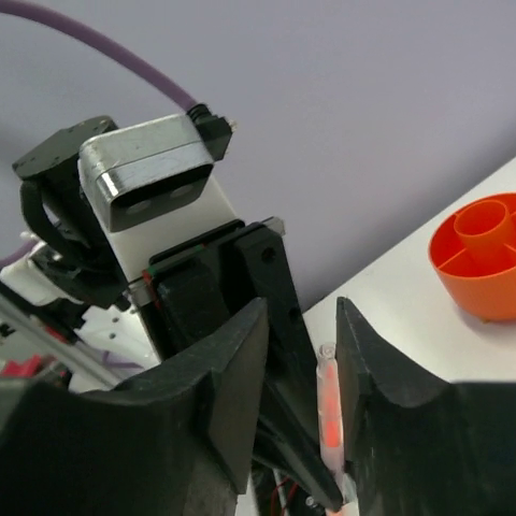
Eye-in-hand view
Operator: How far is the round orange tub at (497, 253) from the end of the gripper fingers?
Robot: 0.393 m
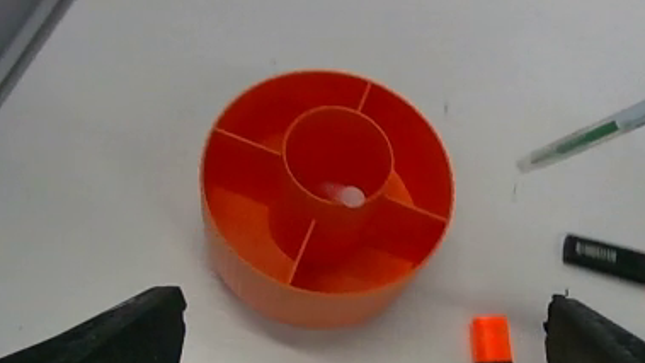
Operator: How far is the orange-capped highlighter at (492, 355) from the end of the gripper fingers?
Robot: 0.320 m
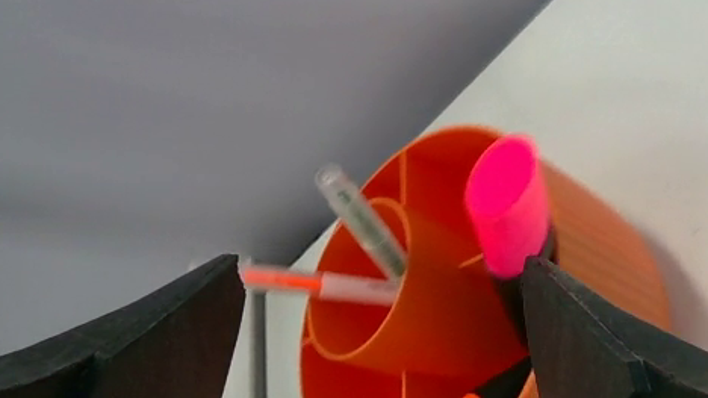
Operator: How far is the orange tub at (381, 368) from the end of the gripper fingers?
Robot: 0.111 m
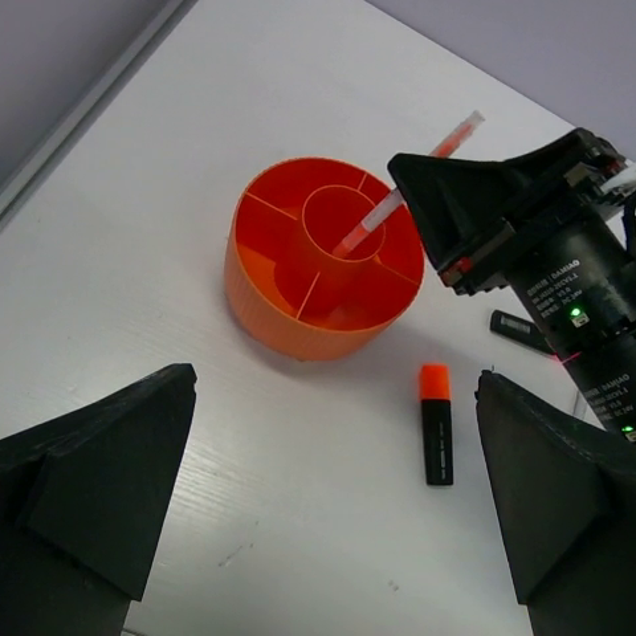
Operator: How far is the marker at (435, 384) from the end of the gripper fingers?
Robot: 0.324 m
